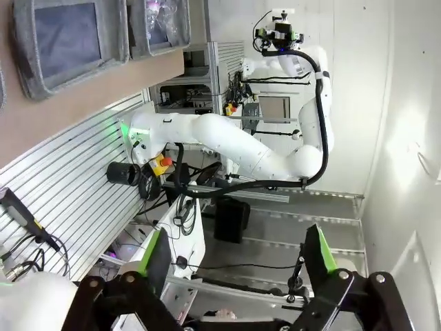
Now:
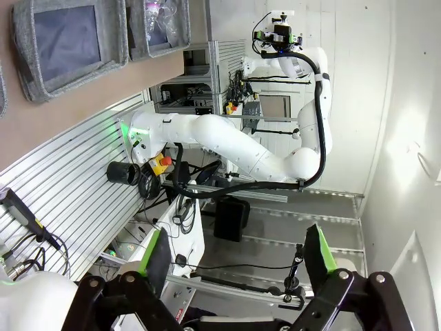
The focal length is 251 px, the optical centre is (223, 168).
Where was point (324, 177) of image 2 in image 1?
[324, 178]
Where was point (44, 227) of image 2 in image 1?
[43, 228]
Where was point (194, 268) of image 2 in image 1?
[195, 269]
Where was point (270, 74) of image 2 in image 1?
[269, 75]
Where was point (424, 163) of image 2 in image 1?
[424, 162]
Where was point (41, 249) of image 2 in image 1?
[40, 250]
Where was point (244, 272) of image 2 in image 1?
[245, 274]
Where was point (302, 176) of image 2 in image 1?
[305, 174]
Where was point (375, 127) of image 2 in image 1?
[375, 127]
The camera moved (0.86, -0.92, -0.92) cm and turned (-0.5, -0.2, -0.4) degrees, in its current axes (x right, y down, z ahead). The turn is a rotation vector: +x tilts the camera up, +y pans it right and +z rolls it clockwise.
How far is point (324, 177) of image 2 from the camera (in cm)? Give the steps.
In image 1: (324, 178)
Lens distortion: too large to triangulate
Estimated depth: about 361.3 cm
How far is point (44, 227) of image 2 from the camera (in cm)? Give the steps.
In image 1: (43, 228)
Lens distortion: too large to triangulate
Estimated depth: about 56.4 cm
